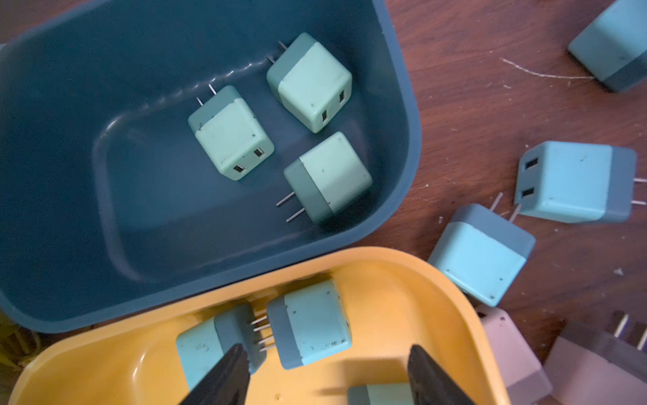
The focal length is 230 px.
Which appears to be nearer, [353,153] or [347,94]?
[353,153]

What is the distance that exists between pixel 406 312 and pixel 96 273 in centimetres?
22.2

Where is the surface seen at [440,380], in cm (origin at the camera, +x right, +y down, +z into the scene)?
(3.7, 4.7, 7.1)

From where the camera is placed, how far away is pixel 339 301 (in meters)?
0.143

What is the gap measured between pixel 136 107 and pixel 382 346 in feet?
0.861

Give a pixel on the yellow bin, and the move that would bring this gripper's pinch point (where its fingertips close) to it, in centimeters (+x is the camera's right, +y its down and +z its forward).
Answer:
[402, 298], offset (5.4, 0.0, 6.1)

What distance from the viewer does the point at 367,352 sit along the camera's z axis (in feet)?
0.517

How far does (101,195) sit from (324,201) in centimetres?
18.7

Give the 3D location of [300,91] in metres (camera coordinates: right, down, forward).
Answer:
(-0.016, -0.082, 0.156)

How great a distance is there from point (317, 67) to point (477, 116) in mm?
121

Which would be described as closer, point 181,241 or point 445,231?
point 445,231

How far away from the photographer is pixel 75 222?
164 mm

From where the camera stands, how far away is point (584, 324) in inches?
5.79

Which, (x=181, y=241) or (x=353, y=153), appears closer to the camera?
(x=353, y=153)

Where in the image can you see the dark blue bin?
(53,175)

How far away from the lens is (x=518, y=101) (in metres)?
0.164

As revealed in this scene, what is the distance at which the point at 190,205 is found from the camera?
0.185 metres

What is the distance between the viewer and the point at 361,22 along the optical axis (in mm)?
134

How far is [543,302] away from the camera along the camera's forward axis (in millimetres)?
151
